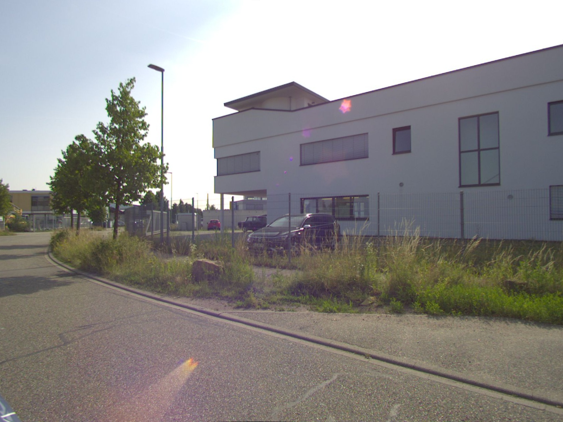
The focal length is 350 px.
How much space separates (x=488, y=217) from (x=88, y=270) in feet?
60.9

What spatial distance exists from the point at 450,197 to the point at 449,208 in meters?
0.59

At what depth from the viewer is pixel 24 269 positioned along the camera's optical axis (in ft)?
34.5

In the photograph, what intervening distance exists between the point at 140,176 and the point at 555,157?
60.4 ft

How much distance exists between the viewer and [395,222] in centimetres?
2152

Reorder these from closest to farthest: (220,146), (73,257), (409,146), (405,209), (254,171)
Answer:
(73,257), (405,209), (409,146), (254,171), (220,146)

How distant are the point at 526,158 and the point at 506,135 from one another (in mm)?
1423

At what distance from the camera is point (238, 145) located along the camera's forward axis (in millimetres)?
29263

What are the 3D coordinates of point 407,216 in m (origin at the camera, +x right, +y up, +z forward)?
(7.31, -0.30, 21.01)

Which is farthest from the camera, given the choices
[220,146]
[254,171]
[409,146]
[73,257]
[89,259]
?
[220,146]

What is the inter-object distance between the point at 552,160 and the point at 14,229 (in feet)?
191

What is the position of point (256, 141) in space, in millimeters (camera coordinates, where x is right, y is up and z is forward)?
(-2049, 5409, 28088)

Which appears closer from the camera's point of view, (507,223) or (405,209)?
(507,223)

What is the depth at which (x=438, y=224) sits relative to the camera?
66.0 ft

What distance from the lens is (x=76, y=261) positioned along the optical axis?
971 centimetres

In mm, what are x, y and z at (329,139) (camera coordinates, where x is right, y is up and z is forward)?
(3221, 4772, 24298)

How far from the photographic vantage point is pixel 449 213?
19.8 meters

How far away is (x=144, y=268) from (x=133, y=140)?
4149mm

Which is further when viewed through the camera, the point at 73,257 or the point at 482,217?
the point at 482,217

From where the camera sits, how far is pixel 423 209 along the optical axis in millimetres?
20639

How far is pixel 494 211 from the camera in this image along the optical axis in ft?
61.1

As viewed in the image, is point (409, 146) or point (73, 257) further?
point (409, 146)

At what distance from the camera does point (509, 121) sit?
1835 centimetres
